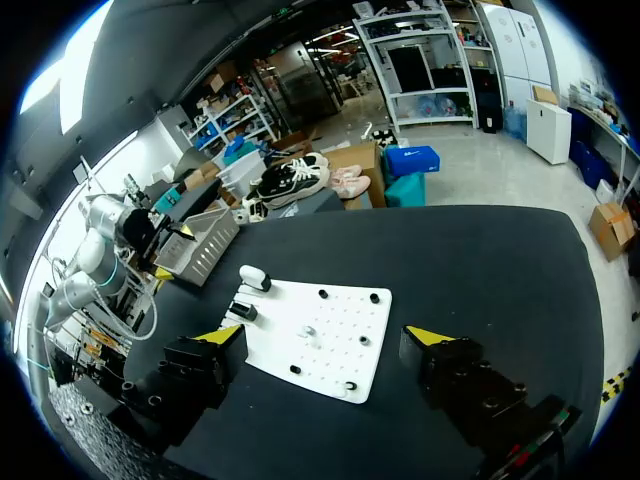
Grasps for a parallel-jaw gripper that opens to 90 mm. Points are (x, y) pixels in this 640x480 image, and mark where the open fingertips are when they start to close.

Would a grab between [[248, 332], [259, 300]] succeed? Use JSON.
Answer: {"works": true}

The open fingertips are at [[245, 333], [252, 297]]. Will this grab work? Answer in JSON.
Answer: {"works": true}

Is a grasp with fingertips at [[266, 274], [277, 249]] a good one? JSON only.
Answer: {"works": false, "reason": "finger_hits_object"}

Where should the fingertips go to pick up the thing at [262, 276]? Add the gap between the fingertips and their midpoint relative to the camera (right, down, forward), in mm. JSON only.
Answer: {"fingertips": [[242, 293], [273, 269]], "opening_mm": 77, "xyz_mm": [-122, 56, 368]}

